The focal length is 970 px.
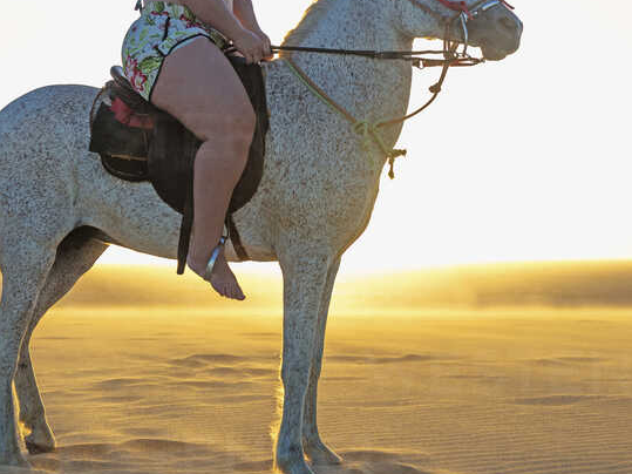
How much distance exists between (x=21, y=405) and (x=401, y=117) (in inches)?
123

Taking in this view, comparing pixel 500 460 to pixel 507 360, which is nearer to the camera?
pixel 500 460

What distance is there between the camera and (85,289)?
119ft

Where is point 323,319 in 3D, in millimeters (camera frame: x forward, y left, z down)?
(6208, -39, 518)

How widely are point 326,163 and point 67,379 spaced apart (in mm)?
5719

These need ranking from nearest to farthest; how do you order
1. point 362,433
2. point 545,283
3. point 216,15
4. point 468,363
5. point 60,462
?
point 216,15 < point 60,462 < point 362,433 < point 468,363 < point 545,283

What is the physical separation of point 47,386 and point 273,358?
3661 mm

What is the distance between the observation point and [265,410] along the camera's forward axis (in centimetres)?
840

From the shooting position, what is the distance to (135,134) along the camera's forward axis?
563cm

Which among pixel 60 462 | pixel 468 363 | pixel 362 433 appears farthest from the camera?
pixel 468 363

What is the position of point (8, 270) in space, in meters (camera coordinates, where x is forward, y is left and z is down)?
(6.07, 1.95, 0.21)

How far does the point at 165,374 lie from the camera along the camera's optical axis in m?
10.6

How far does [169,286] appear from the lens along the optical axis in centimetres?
4011

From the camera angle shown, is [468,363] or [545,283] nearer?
[468,363]

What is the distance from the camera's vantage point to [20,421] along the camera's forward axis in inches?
253

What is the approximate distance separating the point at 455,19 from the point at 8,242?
121 inches

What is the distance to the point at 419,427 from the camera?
25.2ft

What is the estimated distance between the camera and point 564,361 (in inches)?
488

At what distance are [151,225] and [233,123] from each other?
0.90m

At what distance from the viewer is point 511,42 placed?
18.0ft

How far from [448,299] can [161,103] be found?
2754 centimetres

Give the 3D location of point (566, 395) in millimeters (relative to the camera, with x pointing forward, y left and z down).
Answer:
(9351, -2329, 1471)

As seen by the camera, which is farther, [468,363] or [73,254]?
[468,363]
